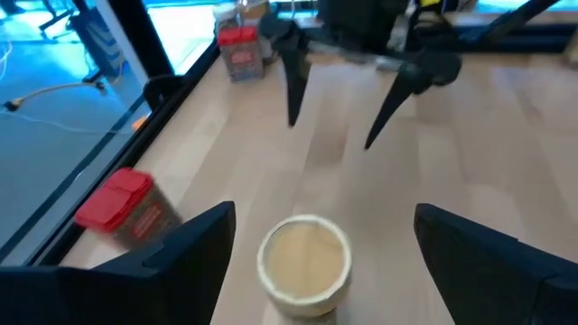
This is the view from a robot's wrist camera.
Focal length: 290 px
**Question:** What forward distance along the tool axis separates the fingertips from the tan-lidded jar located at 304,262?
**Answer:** 5.0 centimeters

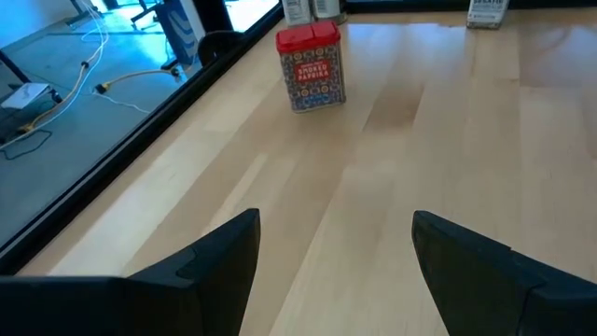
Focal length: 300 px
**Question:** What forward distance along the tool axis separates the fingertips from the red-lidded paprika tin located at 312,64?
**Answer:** 23.6 centimeters

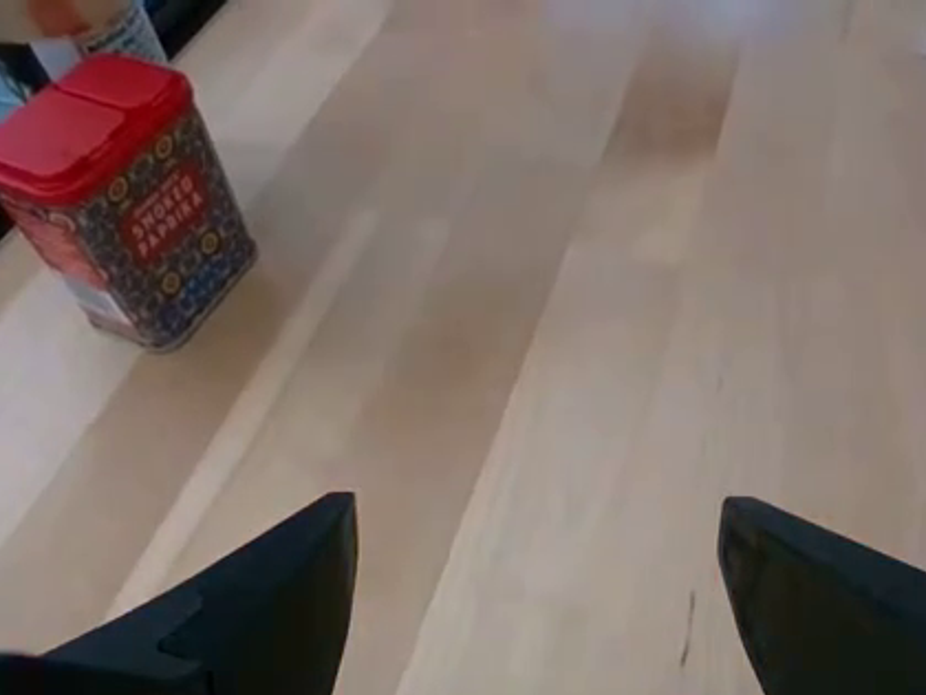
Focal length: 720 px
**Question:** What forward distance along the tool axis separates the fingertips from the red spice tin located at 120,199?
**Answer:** 14.1 centimeters

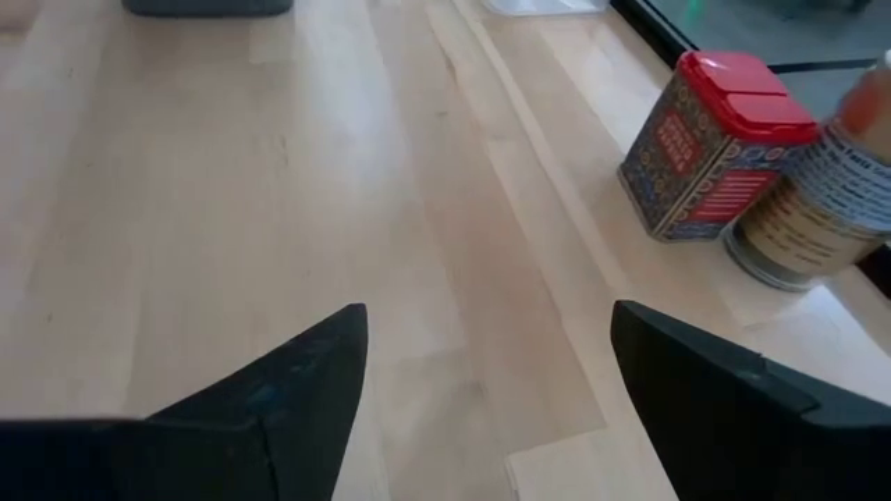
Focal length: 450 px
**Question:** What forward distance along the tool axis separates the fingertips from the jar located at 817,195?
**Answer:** 10.7 centimeters

